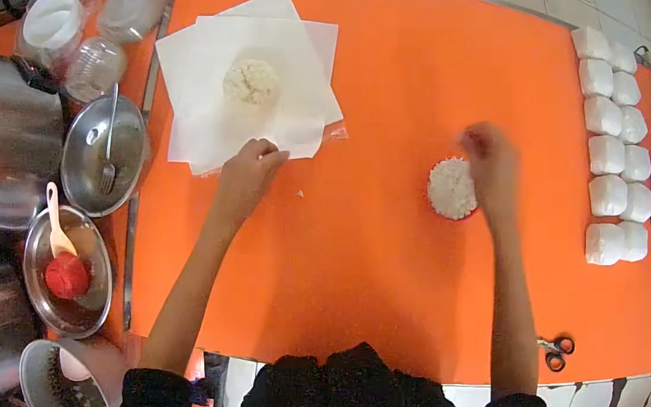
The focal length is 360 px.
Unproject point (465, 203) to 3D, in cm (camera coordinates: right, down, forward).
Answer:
(20.0, -0.2, 49.1)

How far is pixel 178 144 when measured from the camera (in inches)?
21.65

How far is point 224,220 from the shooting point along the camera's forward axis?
1.435 feet

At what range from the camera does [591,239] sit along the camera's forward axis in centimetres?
50.4

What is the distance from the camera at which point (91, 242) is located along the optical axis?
58.7 centimetres

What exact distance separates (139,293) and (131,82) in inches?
15.01

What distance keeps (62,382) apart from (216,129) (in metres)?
0.608

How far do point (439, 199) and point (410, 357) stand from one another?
0.851ft

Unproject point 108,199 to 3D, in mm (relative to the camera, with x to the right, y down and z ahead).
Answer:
(-382, -13, 560)

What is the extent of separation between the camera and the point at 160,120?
0.555 m

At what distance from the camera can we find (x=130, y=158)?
1.868 feet

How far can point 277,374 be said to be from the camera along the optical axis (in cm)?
41.6

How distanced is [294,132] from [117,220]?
1.135ft

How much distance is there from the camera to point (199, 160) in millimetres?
544

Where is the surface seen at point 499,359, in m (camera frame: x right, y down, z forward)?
(0.212, 0.178, 0.367)

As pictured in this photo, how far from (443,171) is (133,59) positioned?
0.561m

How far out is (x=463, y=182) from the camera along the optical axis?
49.0 cm
